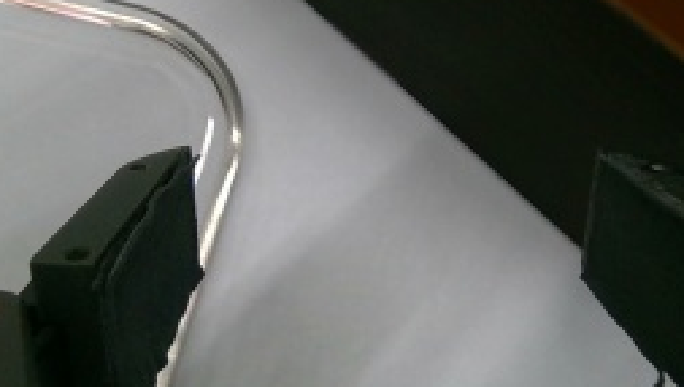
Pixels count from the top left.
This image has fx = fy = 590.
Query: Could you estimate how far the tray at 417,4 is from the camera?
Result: That's 14 cm.
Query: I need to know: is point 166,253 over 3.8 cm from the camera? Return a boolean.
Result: True
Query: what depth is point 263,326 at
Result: Depth: 13 cm.
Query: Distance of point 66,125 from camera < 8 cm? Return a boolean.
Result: False
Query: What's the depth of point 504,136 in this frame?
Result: It's about 15 cm away.
